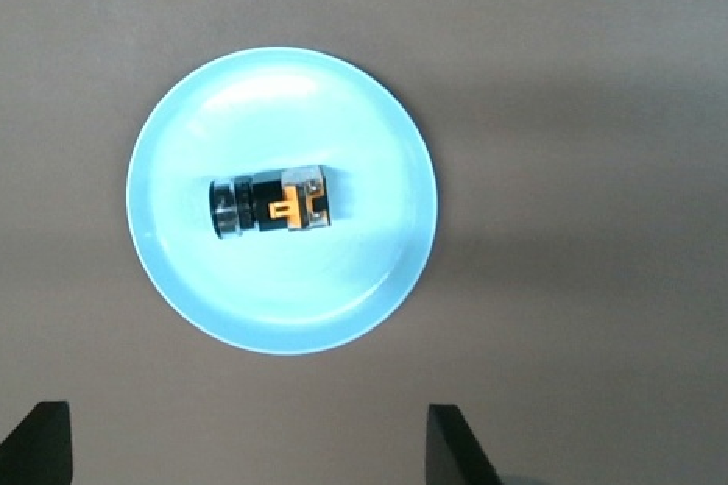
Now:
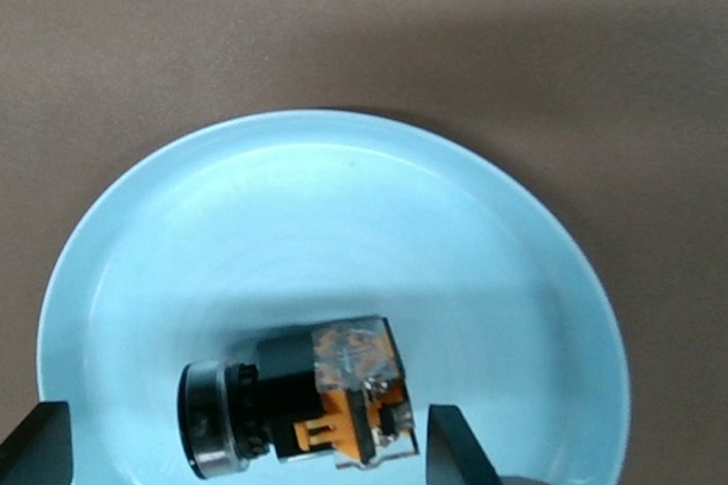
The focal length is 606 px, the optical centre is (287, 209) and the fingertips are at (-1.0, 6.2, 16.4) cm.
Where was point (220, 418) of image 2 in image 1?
[231, 201]
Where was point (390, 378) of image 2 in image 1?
[318, 183]
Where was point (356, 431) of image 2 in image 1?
[299, 209]
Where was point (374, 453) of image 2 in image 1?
[308, 223]
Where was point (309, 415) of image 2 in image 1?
[276, 199]
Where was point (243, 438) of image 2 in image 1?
[242, 213]
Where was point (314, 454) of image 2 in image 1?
[277, 224]
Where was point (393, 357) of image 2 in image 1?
[321, 178]
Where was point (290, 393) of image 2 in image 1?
[268, 189]
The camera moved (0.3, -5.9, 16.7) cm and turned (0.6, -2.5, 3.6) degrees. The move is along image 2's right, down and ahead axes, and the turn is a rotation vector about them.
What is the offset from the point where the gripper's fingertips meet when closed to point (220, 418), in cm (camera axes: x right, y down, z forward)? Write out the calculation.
Match in image 1: (231, 201)
Lens distortion: small
Without the rotation = (231, 201) rotated by (-0.6, 2.5, -3.6) degrees = (257, 210)
Parallax in y = 210 - 418 = -208 px
Pixels from centre = 210 - 209 = 1 px
Depth = (focal length * move down - pixels from centre * move ahead) / parallax = (606 * (-5.9) - 1 * 16.7) / (-208) = (-3575.4 - 16.7) / (-208) = -3592.1 / (-208) = 17.3 cm
Right of the camera = (x - centre x) * depth / focal length = (220 - 287) * 17.3 / 606 = -1.9 cm
Down from the camera = (y - centre y) * depth / focal length = (418 - 209) * 17.3 / 606 = 6.0 cm
From the fingertips = (right, down, depth) - fingertips = (-1.9, 6.0, 17.3) - (-1.0, 6.2, 16.4) = (-0.9, -0.2, 0.9) cm
Between the fingers? maybe
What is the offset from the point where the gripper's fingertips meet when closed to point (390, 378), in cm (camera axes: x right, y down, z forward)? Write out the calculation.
Match in image 1: (318, 183)
Lens distortion: small
Without the rotation = (318, 183) rotated by (-0.6, 2.5, -3.6) degrees = (343, 187)
Parallax in y = 187 - 378 = -191 px
Pixels from centre = 187 - 209 = -22 px
Depth = (focal length * move down - pixels from centre * move ahead) / parallax = (606 * (-5.9) - (-22) * 16.7) / (-191) = (-3575.4 - (-367.4)) / (-191) = -3208 / (-191) = 16.8 cm
Right of the camera = (x - centre x) * depth / focal length = (390 - 287) * 16.8 / 606 = 2.9 cm
Down from the camera = (y - centre y) * depth / focal length = (378 - 209) * 16.8 / 606 = 4.7 cm
From the fingertips = (right, down, depth) - fingertips = (2.9, 4.7, 16.8) - (-1.0, 6.2, 16.4) = (3.9, -1.5, 0.4) cm
Between the fingers? maybe
